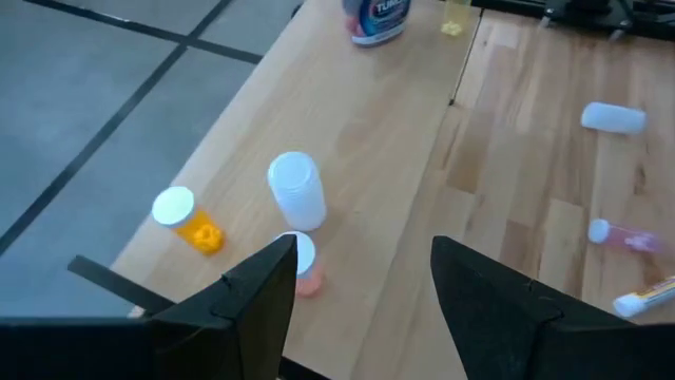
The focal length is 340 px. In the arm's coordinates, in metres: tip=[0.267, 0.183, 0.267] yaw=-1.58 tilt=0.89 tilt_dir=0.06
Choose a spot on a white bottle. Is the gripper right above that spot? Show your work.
White bottle: at (293, 179)
Spot straight below the gripper: (373, 326)
Offset right in the picture ≈ -0.045 m
Offset up in the picture ≈ 0.077 m
Picture right, in the arm's axes = (cos(yaw), sin(yaw)) = (cos(-1.58), sin(-1.58)) = (-0.009, -1.000)
Picture up, in the arm's axes = (-sin(yaw), cos(yaw)) = (1.000, -0.009)
Move = offset right · picture right + offset up · picture up = -0.045 · (-0.009, -1.000) + 0.077 · (1.000, -0.009) = (0.077, 0.044) m
New position = tip + move = (0.267, 0.183) + (0.077, 0.044) = (0.344, 0.227) m
Distance to move = √(0.077² + 0.044²) = 0.089 m
Lined up (within 0.02 m)? 0.089 ≥ 0.02, so no
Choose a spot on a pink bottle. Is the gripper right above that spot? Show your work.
Pink bottle: at (608, 233)
Spot straight below the gripper: (373, 326)
Offset right in the picture ≈ 0.266 m
Offset up in the picture ≈ 0.114 m
Picture right, in the arm's axes = (cos(yaw), sin(yaw)) = (cos(-1.58), sin(-1.58)) = (-0.009, -1.000)
Picture up, in the arm's axes = (-sin(yaw), cos(yaw)) = (1.000, -0.009)
Move = offset right · picture right + offset up · picture up = 0.266 · (-0.009, -1.000) + 0.114 · (1.000, -0.009) = (0.112, -0.267) m
New position = tip + move = (0.267, 0.183) + (0.112, -0.267) = (0.379, -0.084) m
Distance to move = √(0.112² + (-0.267)²) = 0.290 m
Lined up (within 0.02 m)? 0.290 ≥ 0.02, so no
